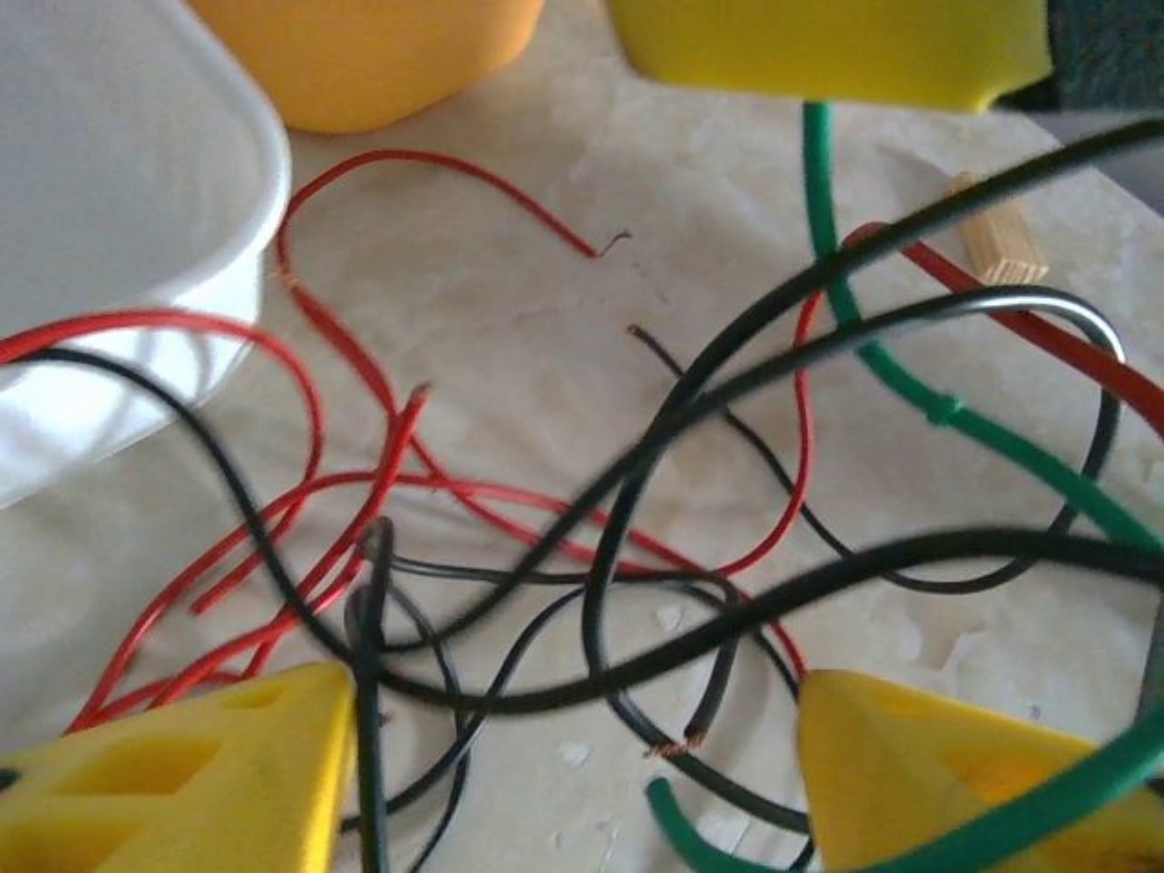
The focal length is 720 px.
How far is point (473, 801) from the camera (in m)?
0.17
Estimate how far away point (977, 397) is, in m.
0.29
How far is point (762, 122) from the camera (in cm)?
34.5
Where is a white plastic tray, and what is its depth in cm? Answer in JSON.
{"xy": [148, 177], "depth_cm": 21.7}
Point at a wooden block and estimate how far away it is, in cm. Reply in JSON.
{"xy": [1001, 240], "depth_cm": 33.1}
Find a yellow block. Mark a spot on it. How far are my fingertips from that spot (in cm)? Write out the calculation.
Where the fingertips would meet: at (576, 703), depth ≈ 9.4 cm
Yellow block: at (912, 53), depth ≈ 5.4 cm
Ahead = object depth − fingertip depth = 5.4 − 9.4 = -4.0 cm
Right of the fingertips ≈ 2.5 cm
Down from the fingertips ≈ -6.4 cm
Distance = √(ahead² + right² + down²) = √((-4.0)² + 2.5² + (-6.4)²) = 8.0 cm
